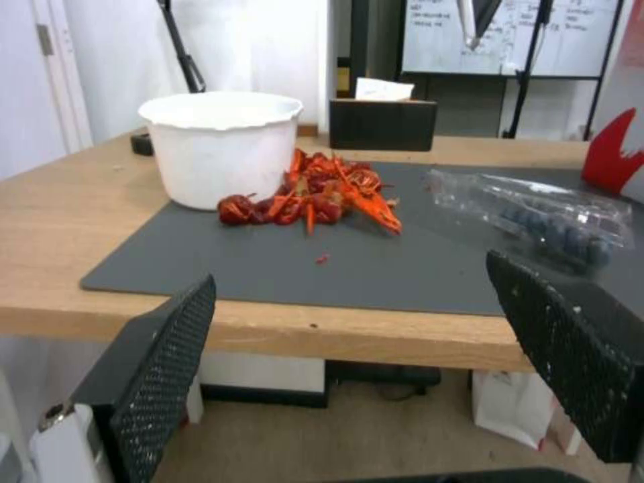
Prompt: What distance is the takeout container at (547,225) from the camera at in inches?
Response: 13.6

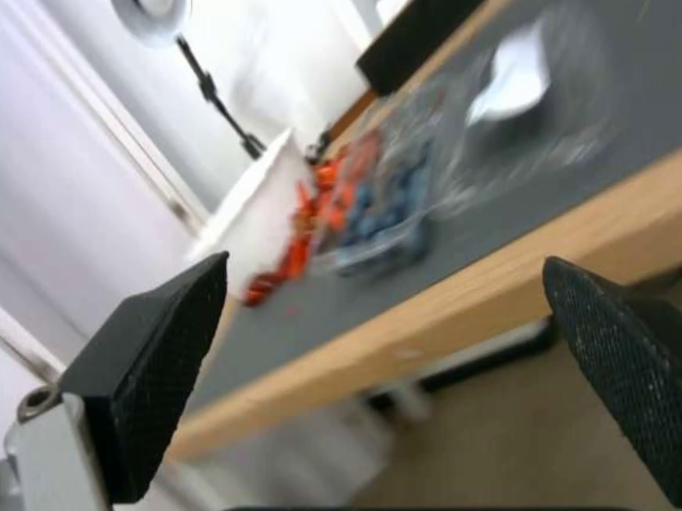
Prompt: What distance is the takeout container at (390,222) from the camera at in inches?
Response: 12.3

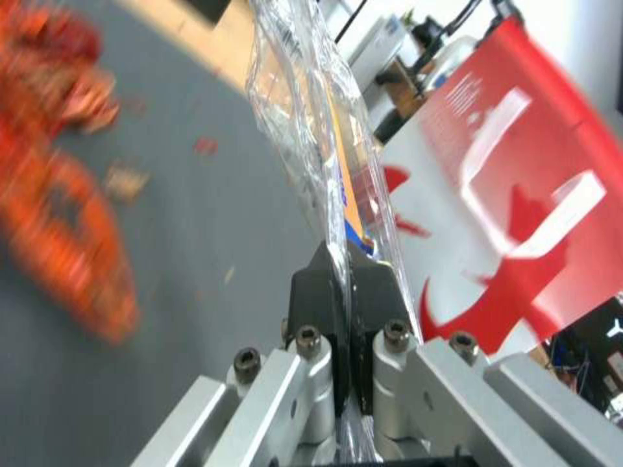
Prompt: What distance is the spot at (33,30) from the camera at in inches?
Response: 7.8

